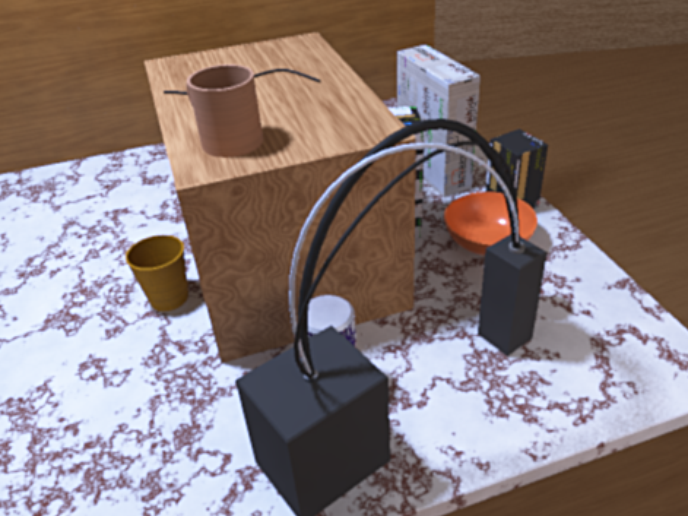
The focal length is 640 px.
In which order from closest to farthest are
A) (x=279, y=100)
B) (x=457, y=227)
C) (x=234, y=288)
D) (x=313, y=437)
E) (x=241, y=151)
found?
(x=313, y=437), (x=241, y=151), (x=234, y=288), (x=279, y=100), (x=457, y=227)

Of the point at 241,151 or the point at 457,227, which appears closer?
the point at 241,151

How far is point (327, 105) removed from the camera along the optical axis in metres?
0.833

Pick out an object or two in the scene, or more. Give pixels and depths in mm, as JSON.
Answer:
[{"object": "mug", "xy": [225, 110], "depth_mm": 704}, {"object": "bowl", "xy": [485, 219], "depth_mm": 1062}, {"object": "box", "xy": [522, 164], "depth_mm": 1017}]

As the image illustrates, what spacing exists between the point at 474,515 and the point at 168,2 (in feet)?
4.319

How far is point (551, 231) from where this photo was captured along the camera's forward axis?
3.423 feet

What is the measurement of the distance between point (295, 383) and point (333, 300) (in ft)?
0.501

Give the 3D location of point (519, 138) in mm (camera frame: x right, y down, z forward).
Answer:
(291, -199, 1045)

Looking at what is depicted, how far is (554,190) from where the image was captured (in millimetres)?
2598

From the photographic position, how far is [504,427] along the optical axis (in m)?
0.751

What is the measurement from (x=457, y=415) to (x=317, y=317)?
0.210 meters

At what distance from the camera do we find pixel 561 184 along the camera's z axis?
262.9 cm

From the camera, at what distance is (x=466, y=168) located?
3.694 feet

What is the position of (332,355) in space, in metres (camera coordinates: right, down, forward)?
(-0.012, 0.101, 0.660)

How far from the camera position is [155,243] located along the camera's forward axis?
3.113 feet

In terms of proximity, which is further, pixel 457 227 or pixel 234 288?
pixel 457 227

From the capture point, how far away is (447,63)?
1071 mm

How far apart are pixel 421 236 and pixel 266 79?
0.352 m
